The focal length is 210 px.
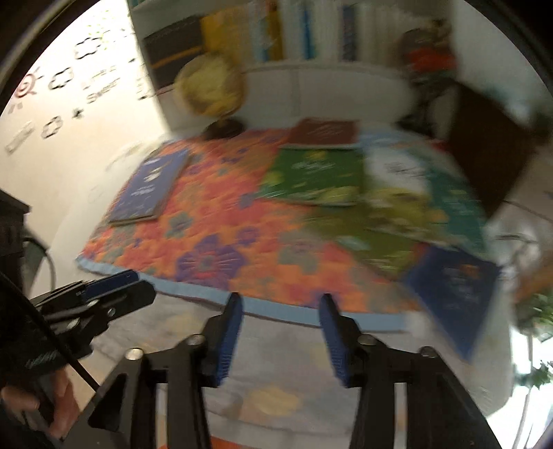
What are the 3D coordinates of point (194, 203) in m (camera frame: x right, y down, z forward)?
(-0.161, -0.078, 0.377)

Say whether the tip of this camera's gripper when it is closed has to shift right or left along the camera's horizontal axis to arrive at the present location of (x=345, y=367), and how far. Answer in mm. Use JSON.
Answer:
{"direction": "right", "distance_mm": 24}

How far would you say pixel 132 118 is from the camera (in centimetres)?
139.8

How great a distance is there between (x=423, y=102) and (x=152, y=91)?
2.956 feet

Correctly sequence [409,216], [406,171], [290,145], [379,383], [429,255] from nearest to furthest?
[379,383] → [429,255] → [409,216] → [406,171] → [290,145]

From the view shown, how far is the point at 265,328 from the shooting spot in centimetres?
24.5

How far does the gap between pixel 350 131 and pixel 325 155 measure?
138 mm

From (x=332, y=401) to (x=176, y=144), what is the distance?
28.71 inches

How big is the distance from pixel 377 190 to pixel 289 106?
44.0 centimetres

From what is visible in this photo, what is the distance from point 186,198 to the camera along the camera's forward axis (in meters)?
0.388

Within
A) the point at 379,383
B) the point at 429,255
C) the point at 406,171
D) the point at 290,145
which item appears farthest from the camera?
the point at 290,145

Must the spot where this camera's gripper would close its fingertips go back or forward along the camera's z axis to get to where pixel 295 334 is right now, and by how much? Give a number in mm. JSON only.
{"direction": "forward", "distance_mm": 108}

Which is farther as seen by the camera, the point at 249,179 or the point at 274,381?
the point at 249,179

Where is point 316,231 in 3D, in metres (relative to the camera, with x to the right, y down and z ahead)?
(0.056, -0.020, 0.314)

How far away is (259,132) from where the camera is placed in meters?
0.530

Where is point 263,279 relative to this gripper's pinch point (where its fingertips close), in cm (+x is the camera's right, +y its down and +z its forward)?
(-2.1, 1.0, 15.1)

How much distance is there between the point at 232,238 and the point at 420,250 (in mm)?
288

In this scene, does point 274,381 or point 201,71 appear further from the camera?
point 201,71

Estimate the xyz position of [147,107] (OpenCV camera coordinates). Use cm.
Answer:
(-135.4, -141.1, 153.1)

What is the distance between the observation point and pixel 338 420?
174 mm

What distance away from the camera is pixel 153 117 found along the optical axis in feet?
5.455

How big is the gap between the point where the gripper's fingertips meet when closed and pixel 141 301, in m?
0.089

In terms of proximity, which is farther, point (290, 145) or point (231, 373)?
point (290, 145)

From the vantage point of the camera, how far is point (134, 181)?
462 millimetres

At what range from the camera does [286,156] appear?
1.398ft

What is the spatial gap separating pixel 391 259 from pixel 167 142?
73.2cm

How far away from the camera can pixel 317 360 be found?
218 mm
